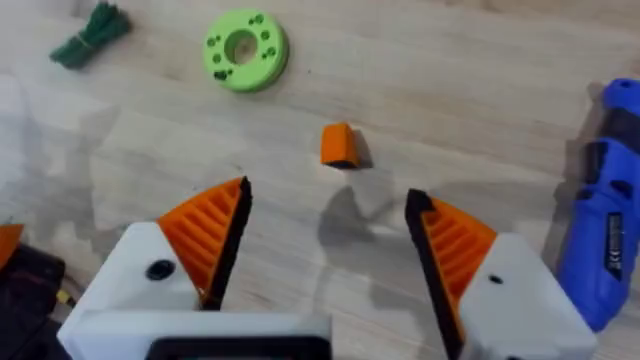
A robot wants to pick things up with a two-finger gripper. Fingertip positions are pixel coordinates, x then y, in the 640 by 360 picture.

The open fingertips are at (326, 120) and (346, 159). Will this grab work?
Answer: No

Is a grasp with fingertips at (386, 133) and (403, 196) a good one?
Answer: No

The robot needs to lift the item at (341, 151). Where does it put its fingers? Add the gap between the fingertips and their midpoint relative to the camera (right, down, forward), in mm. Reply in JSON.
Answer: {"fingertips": [[312, 148], [362, 140]], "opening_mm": 44, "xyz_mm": [10, -25, 310]}

